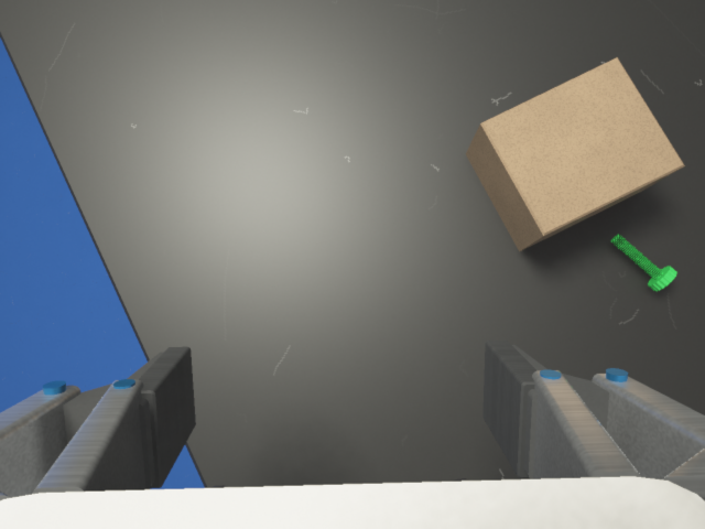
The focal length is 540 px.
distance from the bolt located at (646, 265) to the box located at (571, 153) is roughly 6.4 centimetres
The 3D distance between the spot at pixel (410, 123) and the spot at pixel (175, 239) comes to 12.4 centimetres.
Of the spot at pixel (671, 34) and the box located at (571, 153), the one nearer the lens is the box located at (571, 153).
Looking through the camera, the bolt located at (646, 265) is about 23.5 centimetres away.
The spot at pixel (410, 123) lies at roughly 25.7 centimetres from the camera.
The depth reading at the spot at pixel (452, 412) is 23.6 centimetres.
